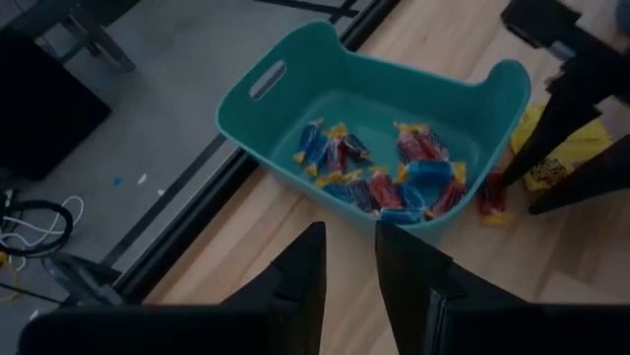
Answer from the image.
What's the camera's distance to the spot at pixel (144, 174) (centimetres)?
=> 160.8
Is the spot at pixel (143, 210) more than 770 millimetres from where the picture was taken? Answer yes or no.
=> yes
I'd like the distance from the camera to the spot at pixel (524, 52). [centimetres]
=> 30.6
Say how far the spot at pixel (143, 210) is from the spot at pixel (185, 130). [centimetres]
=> 47.7
